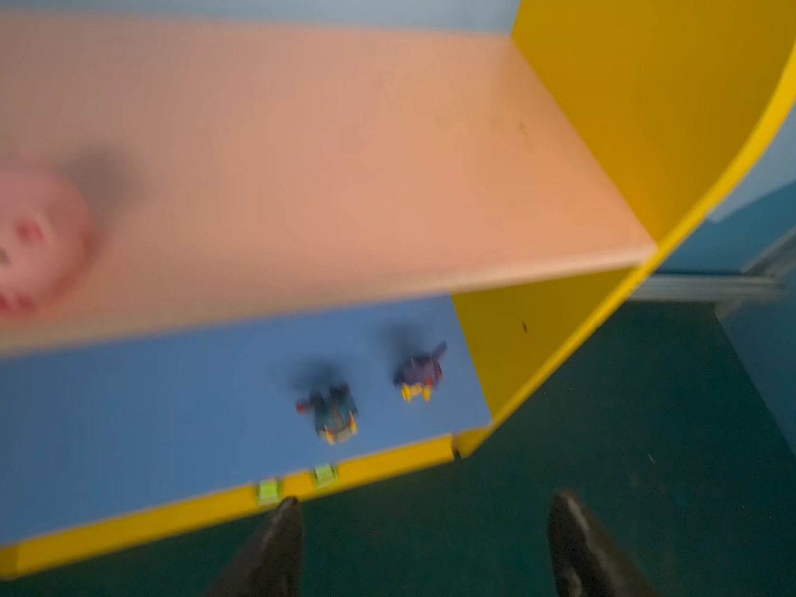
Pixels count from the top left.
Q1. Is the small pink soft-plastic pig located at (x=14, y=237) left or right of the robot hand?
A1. Left.

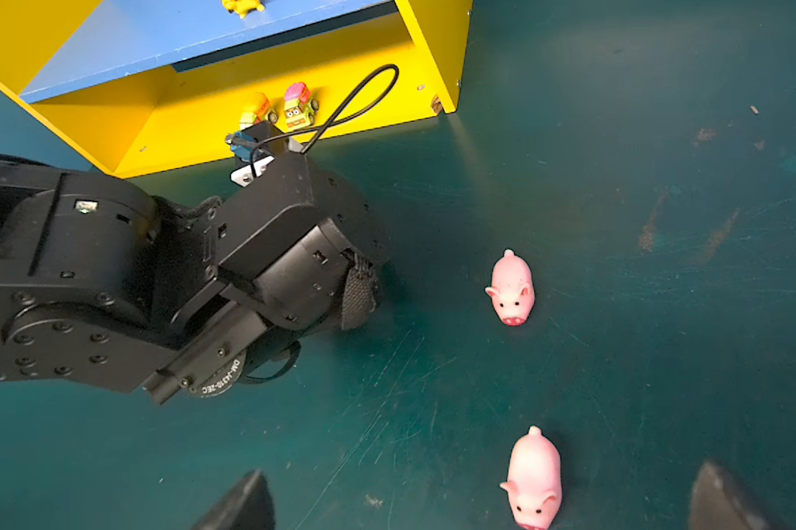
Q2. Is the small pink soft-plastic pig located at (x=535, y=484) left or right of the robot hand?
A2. Right.

